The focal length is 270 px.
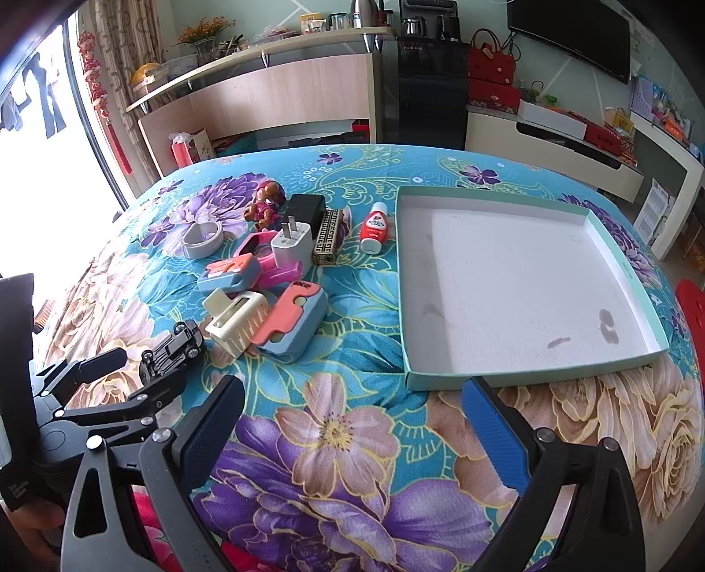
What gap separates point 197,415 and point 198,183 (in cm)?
52.3

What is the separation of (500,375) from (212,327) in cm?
21.5

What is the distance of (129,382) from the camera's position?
19.5 centimetres

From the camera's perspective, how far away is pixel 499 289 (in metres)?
0.224

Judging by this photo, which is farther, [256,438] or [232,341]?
[232,341]

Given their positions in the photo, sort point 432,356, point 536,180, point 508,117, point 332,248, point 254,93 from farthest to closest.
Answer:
1. point 254,93
2. point 508,117
3. point 536,180
4. point 332,248
5. point 432,356

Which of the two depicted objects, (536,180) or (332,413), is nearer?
(332,413)

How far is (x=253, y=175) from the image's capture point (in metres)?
0.417

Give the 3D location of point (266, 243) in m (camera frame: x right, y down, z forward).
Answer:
(-0.099, -0.069, 0.299)

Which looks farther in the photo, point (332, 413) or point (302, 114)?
point (302, 114)

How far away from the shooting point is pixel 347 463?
15.3 cm

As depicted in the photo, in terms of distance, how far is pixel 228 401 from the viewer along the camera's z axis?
9.2 centimetres

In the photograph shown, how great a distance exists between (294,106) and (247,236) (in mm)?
1387

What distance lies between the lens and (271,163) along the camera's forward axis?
43.6 centimetres

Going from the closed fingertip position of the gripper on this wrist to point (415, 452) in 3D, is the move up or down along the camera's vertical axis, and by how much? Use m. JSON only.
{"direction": "down", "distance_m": 0.061}

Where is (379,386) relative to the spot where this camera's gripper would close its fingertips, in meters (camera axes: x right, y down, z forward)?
(0.019, 0.023, 0.056)

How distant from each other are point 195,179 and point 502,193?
22.06 inches

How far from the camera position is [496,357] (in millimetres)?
186

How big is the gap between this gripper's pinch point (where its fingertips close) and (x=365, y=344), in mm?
77

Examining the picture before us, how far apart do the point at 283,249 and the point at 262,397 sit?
0.126 meters

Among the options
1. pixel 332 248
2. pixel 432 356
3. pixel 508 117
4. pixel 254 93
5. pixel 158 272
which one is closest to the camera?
pixel 432 356

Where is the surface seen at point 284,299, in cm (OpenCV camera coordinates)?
(-5.5, -0.2, 21.8)

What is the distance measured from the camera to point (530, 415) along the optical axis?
0.154m

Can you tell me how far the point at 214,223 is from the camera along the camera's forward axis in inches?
12.13

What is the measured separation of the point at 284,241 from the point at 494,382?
0.206 meters

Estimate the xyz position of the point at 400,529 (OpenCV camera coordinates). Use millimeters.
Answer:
(31, 140, 121)

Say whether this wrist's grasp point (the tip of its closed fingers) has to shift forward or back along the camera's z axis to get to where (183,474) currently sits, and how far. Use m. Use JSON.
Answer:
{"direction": "back", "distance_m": 0.075}
